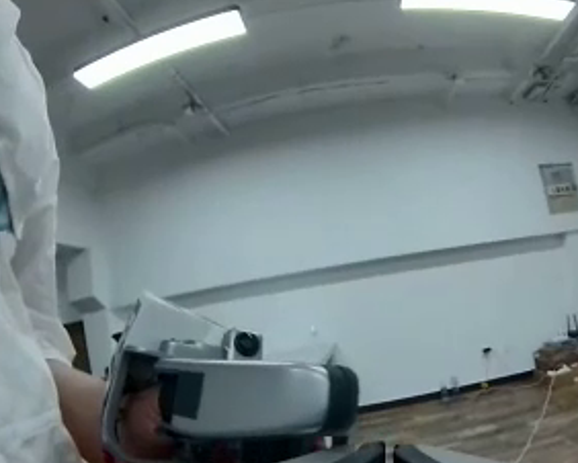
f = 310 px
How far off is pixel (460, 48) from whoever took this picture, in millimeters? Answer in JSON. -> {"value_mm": 2461}
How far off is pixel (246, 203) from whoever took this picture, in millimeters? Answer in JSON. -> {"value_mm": 3052}
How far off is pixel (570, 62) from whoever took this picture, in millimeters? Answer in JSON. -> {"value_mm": 2020}
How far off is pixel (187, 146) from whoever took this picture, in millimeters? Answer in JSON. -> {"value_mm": 3336}
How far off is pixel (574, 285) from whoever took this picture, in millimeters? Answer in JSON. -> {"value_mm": 2140}
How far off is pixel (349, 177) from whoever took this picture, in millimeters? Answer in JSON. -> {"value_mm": 2866}
